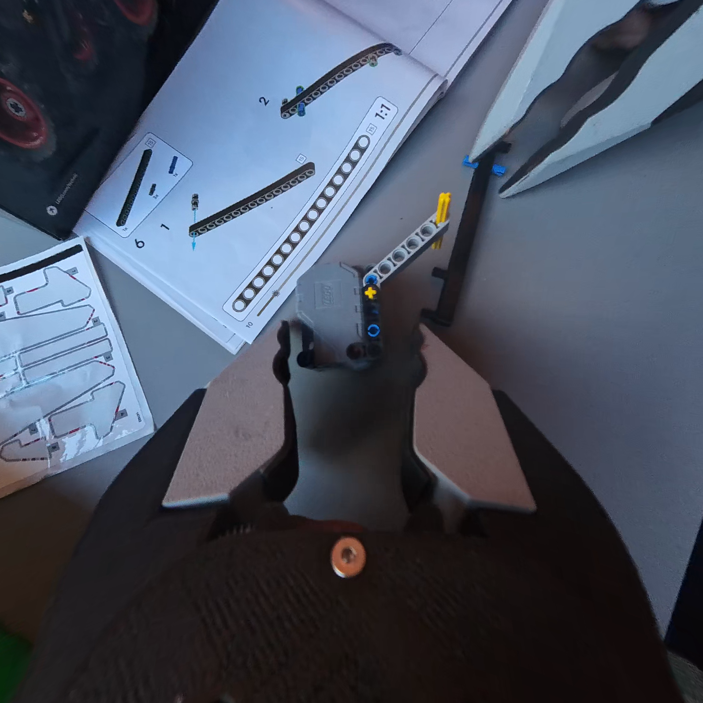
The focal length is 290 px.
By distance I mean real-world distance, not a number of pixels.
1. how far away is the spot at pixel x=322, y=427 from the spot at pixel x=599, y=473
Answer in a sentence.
As the crow flies, the spot at pixel x=599, y=473 to the spot at pixel x=322, y=427 is 14.4cm.
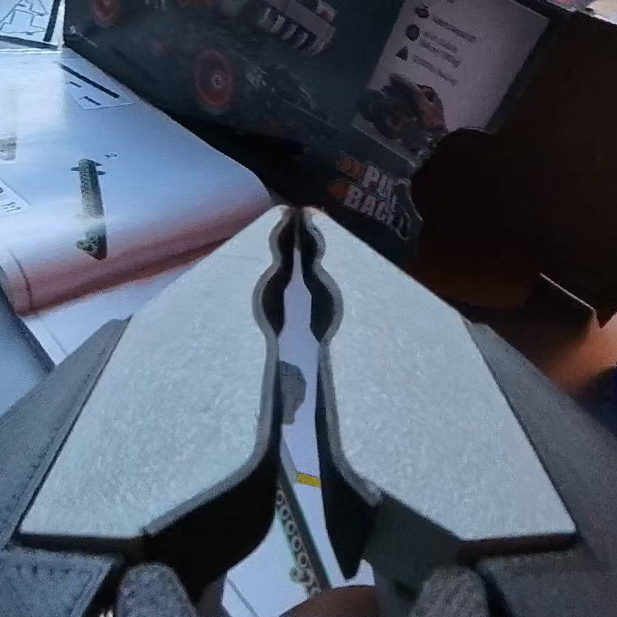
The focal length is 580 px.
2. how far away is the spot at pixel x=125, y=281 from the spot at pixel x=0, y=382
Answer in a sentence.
As the crow flies, the spot at pixel x=0, y=382 to the spot at pixel x=125, y=281 is 6.1cm.
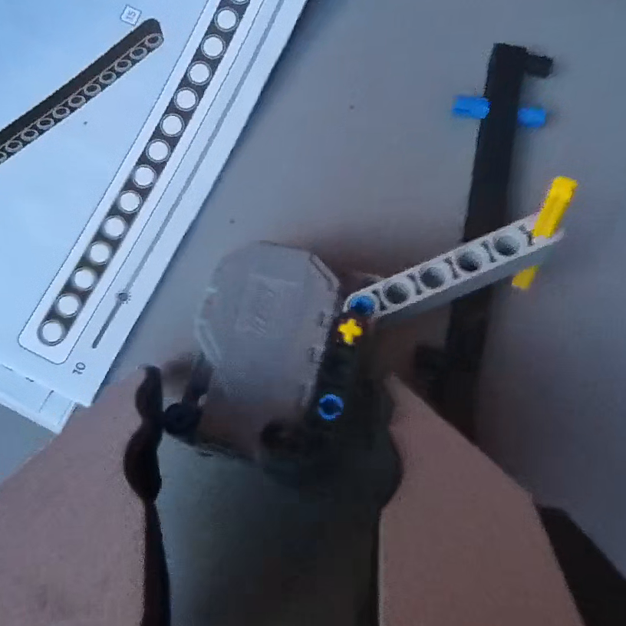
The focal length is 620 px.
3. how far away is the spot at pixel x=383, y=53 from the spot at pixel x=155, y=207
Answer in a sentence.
As the crow flies, the spot at pixel x=155, y=207 to the spot at pixel x=383, y=53 is 7.8cm.
